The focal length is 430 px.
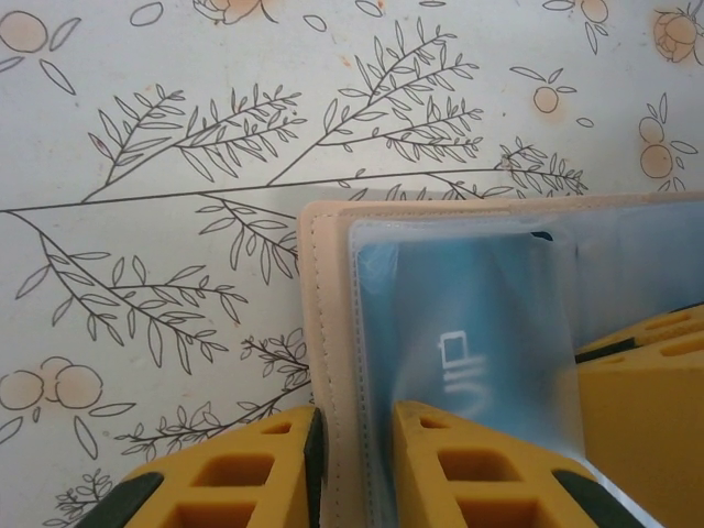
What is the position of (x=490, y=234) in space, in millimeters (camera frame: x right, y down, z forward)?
(35, -7, 107)

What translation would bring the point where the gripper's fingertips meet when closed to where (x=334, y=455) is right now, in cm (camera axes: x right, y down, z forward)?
(-0.5, 0.8, 0.3)

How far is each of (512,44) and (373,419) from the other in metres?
0.111

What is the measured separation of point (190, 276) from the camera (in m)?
0.098

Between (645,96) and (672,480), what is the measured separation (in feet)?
0.380

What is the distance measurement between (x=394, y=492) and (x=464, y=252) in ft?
0.187

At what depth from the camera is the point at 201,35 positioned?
4.04 inches

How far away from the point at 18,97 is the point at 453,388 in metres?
0.116

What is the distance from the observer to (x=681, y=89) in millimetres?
140

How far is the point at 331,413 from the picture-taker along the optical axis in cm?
9.6

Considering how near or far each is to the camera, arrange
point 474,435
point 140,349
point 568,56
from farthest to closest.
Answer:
point 568,56 → point 140,349 → point 474,435

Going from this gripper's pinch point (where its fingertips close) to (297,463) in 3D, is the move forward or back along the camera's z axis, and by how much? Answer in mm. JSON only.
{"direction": "back", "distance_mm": 26}

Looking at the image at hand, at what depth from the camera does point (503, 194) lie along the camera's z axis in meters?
0.120

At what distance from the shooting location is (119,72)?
0.320 feet

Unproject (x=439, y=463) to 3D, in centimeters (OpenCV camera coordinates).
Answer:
(1.4, 3.0, 6.5)

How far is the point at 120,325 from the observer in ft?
0.308

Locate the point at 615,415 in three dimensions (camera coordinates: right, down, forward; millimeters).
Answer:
(54, 30, 86)

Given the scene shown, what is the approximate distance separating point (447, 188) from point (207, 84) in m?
0.066

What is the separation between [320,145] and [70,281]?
0.211 ft

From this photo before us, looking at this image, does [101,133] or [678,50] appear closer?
[101,133]

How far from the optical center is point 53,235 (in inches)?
3.62

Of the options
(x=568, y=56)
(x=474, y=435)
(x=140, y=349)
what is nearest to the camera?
(x=474, y=435)

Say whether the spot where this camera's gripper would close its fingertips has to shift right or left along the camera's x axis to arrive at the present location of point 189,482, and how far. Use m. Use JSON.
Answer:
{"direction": "left", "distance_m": 0.025}

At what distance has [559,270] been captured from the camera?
113mm

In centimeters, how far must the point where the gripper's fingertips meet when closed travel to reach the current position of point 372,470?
1.2

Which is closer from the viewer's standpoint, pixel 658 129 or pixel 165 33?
pixel 165 33

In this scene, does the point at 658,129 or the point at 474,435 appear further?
the point at 658,129
